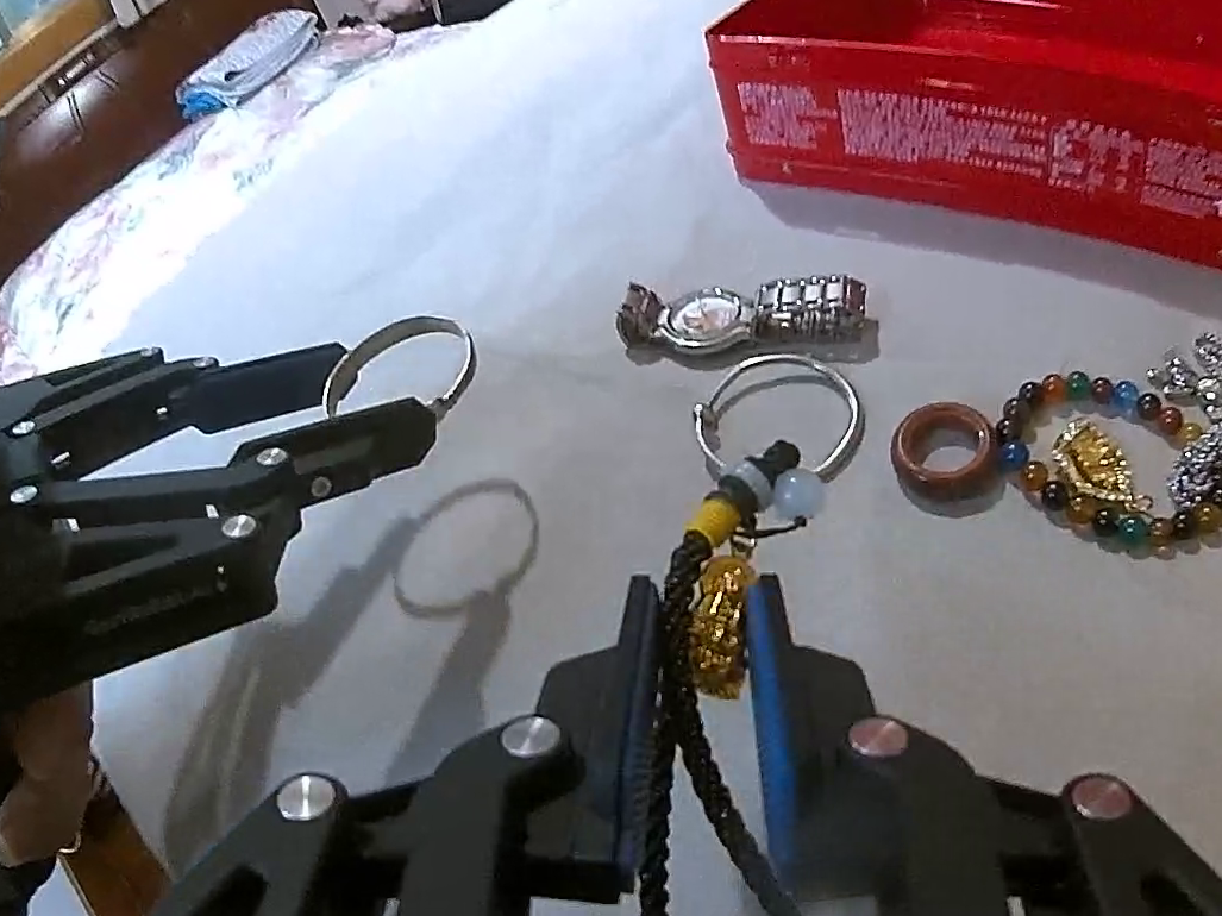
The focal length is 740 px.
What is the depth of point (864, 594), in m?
0.18
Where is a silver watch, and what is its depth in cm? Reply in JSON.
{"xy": [703, 322], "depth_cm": 24.5}
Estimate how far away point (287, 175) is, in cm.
47.7
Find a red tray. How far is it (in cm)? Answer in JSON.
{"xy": [1107, 86], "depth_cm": 19.6}
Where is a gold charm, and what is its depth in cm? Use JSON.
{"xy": [716, 654], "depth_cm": 11.6}
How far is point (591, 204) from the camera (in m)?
0.32
